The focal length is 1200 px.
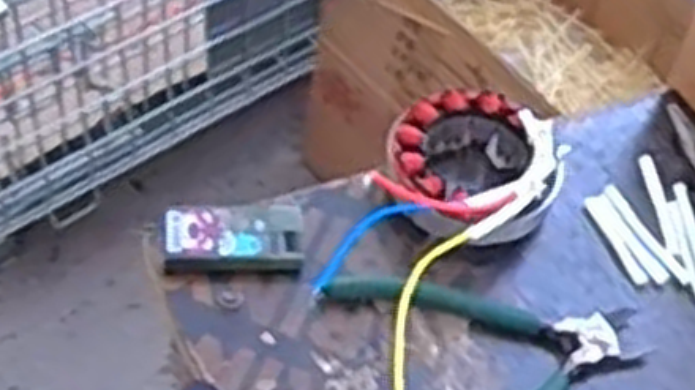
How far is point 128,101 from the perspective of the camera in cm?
120.3

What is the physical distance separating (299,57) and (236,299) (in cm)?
74.2

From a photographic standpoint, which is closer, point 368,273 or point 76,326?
point 368,273

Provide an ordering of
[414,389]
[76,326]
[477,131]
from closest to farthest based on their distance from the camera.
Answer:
[414,389]
[477,131]
[76,326]

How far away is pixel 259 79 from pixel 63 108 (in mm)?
230

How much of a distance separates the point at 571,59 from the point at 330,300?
656 mm

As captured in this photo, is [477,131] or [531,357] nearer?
[531,357]

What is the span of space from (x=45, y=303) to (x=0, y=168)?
17.4 centimetres

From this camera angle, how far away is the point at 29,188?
44.79 inches

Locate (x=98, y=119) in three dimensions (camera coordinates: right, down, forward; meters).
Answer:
(-0.245, -0.074, 1.177)

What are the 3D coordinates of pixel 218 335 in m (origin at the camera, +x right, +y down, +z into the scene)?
(-0.060, 0.066, 0.557)

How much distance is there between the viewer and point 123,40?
111.9 cm

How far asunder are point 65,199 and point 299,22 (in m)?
0.30

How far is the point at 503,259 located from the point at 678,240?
9.1cm

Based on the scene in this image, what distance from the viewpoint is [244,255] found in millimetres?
575

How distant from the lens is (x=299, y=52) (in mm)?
1281

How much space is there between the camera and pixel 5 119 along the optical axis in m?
1.08

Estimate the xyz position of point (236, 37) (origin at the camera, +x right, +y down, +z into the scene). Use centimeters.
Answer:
(-11.2, -15.9, 121.3)

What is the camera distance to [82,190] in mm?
1171

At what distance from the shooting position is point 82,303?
48.60 inches

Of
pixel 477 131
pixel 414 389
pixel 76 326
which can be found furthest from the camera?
pixel 76 326

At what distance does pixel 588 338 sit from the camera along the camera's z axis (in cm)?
56.5

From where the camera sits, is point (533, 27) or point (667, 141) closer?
point (667, 141)
